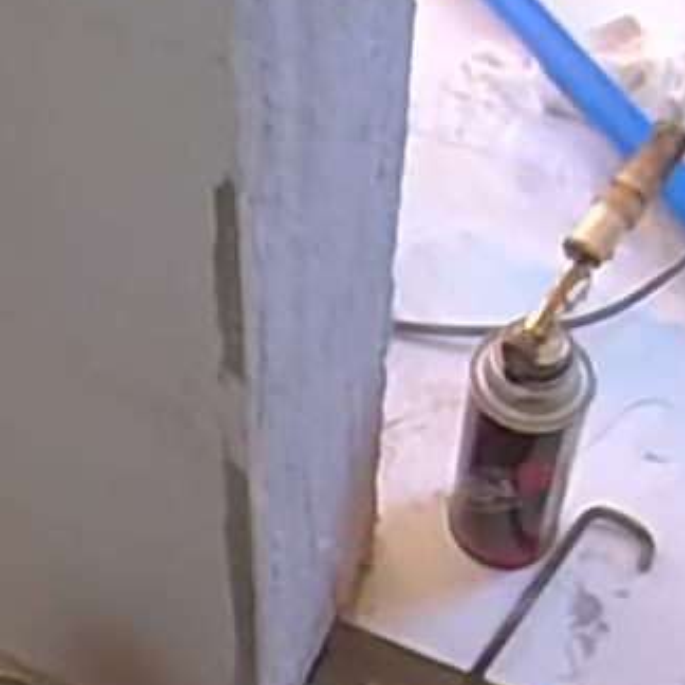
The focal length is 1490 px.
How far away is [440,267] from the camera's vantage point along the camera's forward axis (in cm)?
104.0

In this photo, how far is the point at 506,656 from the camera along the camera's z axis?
34.30 inches

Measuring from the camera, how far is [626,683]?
0.864m

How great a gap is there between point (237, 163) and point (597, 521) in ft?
1.745

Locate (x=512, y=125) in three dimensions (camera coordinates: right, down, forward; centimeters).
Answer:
(12.2, -15.5, 105.5)

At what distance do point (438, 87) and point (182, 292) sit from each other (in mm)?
703

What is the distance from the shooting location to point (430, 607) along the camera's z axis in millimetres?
890

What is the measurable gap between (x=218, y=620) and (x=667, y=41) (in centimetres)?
62.8

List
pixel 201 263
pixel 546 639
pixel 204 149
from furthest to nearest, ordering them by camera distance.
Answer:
1. pixel 546 639
2. pixel 201 263
3. pixel 204 149

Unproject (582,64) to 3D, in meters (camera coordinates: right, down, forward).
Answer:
(0.181, -0.210, 1.108)

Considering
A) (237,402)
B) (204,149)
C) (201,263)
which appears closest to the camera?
(204,149)

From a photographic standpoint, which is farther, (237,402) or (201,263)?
(237,402)

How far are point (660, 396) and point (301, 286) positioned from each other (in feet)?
1.547

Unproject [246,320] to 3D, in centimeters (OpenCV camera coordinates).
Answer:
(-3.2, -0.8, 50.5)

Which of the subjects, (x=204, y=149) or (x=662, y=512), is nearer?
(x=204, y=149)

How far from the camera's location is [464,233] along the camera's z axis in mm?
1065

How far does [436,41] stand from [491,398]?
1.621 feet

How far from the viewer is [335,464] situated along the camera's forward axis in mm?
742

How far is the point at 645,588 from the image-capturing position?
2.933ft

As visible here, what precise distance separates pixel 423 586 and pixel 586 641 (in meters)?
0.099

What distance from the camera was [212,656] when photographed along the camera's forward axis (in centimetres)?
74.6

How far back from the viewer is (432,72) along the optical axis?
3.863 feet
